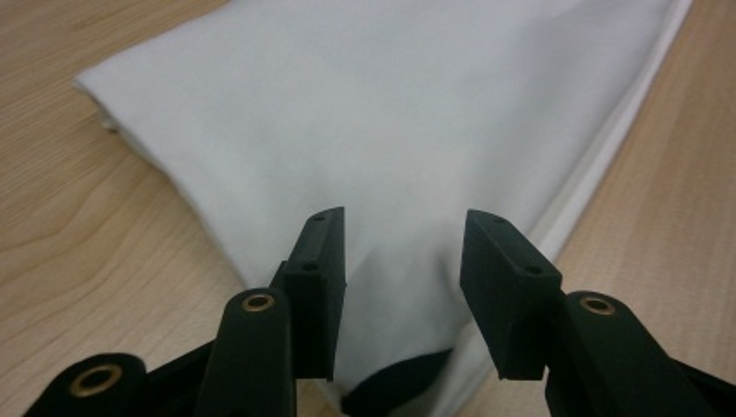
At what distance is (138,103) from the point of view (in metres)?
0.15

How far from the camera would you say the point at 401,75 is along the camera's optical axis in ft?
0.55

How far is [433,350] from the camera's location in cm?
9.1

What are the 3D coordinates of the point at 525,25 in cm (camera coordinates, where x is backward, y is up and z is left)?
(-18.7, 9.2, -7.9)

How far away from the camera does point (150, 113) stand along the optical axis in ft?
0.47

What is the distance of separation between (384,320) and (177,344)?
64 millimetres

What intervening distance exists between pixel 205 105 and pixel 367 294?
10.7 centimetres

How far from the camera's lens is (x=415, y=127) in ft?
0.48

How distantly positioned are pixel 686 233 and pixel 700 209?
0.01 metres

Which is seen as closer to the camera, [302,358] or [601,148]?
[302,358]

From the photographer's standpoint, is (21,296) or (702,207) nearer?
(21,296)

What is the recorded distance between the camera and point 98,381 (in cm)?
5.3

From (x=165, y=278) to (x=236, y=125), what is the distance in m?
0.06

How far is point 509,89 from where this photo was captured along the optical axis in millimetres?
163

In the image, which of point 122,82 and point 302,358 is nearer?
point 302,358

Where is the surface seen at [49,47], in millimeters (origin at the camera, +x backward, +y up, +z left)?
(-187, 81, 159)

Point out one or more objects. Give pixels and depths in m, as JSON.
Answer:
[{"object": "cloth", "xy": [391, 112], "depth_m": 0.154}]

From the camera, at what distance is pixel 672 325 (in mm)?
118
